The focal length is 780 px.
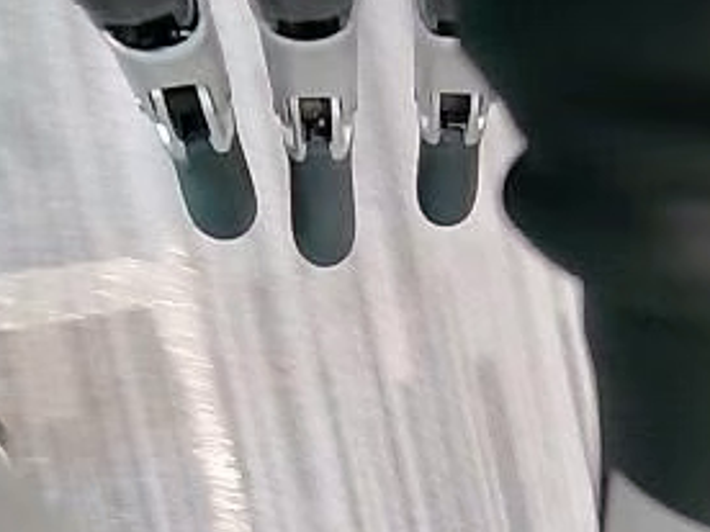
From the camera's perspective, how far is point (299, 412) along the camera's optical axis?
58.1 cm

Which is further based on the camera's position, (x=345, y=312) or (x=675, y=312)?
(x=345, y=312)

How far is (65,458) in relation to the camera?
489 millimetres

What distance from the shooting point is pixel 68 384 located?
0.499m

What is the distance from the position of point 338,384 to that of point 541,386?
0.219m

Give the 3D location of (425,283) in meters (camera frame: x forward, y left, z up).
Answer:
(0.658, -0.061, -0.016)

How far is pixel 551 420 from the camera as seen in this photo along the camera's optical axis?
71.3 centimetres

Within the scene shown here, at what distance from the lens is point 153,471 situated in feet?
1.700

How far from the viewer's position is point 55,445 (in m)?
0.488

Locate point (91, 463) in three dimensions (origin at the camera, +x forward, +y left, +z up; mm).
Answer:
(496, 173, -130)

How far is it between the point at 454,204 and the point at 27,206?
42.0 cm

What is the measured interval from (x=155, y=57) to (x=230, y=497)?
483mm

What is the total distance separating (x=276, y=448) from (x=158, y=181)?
0.211 m

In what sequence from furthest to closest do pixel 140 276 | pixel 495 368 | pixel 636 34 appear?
pixel 495 368, pixel 140 276, pixel 636 34

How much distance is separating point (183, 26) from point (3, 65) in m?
0.474

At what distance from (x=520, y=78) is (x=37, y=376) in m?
0.494

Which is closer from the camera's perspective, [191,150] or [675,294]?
[675,294]

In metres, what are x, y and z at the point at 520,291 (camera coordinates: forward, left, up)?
(0.714, -0.154, -0.025)

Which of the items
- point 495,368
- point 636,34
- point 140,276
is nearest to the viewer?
point 636,34

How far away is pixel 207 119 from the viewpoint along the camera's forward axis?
0.136 m

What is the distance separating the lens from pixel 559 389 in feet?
2.369

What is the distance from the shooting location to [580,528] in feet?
2.337

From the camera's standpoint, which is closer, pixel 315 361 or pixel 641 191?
pixel 641 191
